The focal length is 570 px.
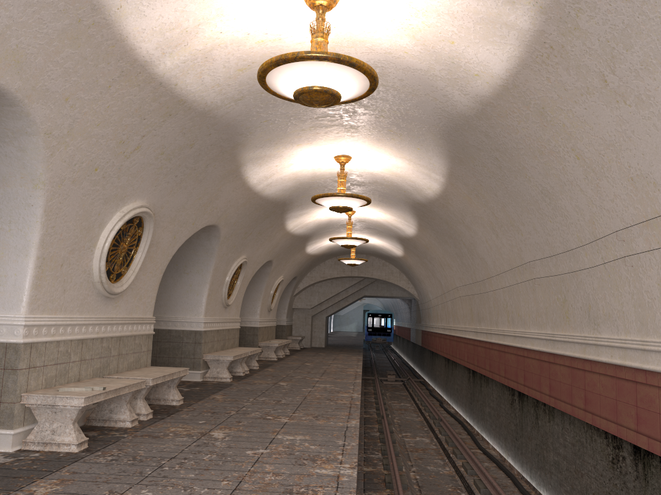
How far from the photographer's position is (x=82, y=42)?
4.36m

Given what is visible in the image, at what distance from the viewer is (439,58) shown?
5490mm

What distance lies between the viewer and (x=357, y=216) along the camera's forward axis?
1506cm

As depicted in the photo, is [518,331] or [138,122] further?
[518,331]

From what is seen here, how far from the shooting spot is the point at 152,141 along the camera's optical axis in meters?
6.28

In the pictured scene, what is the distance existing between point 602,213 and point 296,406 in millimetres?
5105

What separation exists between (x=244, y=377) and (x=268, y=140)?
5.91m

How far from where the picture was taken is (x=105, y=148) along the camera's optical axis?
5657 mm

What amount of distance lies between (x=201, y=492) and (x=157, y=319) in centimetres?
752

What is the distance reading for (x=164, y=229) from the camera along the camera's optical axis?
8092 millimetres

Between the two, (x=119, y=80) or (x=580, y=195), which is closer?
(x=119, y=80)

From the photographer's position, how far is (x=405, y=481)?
811 centimetres

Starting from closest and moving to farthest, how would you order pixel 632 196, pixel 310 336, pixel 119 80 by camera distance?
pixel 632 196, pixel 119 80, pixel 310 336

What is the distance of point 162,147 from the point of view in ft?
21.5

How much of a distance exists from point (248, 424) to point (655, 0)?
5820 mm

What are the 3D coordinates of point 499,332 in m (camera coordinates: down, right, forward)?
(1.52, 3.02, 10.23)

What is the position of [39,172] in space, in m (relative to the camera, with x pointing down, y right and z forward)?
(-0.66, -2.56, 5.03)

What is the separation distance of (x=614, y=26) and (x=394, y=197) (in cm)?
825

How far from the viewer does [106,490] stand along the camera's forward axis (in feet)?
13.7

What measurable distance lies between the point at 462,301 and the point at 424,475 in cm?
542

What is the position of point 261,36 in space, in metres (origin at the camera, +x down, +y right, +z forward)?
(-2.00, -0.66, 5.41)

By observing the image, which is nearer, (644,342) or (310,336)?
(644,342)

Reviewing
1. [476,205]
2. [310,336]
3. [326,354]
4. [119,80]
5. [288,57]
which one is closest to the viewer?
[288,57]
